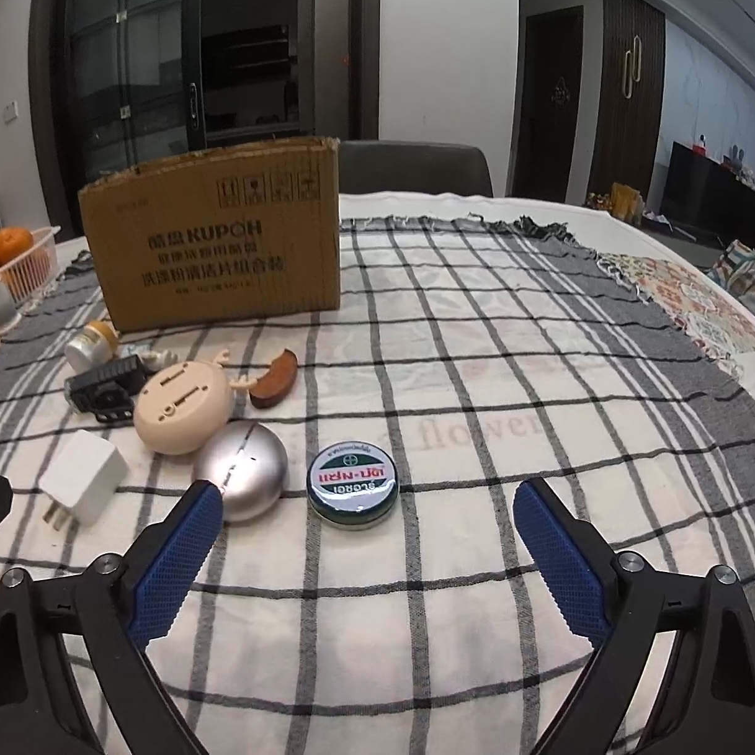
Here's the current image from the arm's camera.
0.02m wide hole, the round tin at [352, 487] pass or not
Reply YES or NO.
NO
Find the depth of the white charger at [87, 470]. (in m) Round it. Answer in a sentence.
Measured from the camera, the white charger at [87, 470] is 0.18m away.
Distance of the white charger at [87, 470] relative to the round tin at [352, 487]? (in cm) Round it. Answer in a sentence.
In the real scene, the round tin at [352, 487] and the white charger at [87, 470] are separated by 16cm, point to point.
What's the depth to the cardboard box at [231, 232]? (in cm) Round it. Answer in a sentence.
The cardboard box at [231, 232] appears at a camera distance of 28cm.
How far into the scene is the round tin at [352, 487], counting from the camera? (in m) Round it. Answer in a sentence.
From where the picture was taken, the round tin at [352, 487] is about 0.19m away.
